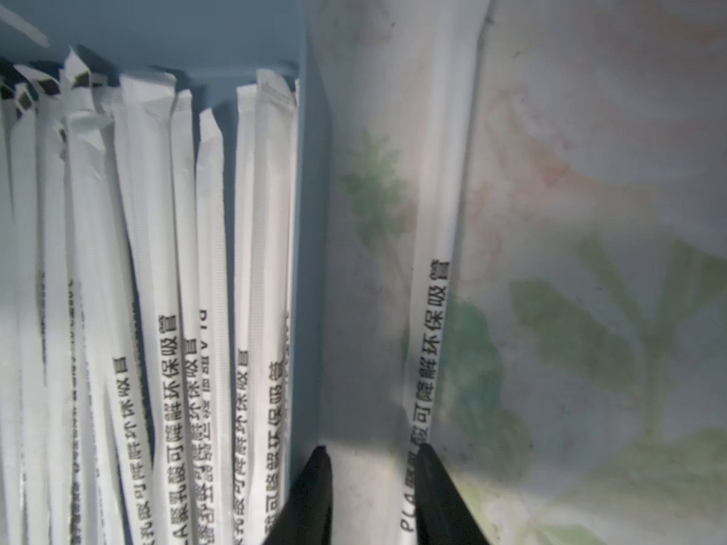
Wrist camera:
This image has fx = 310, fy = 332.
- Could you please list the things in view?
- There are white paper-wrapped straws, a blue-grey container, a floral-patterned surface and dark gripper tips.
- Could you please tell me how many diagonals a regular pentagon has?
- Five diagonals.
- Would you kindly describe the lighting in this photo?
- Rather dim and uneven.
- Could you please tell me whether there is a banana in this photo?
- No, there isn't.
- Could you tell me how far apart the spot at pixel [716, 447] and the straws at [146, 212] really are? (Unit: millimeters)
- 199 mm
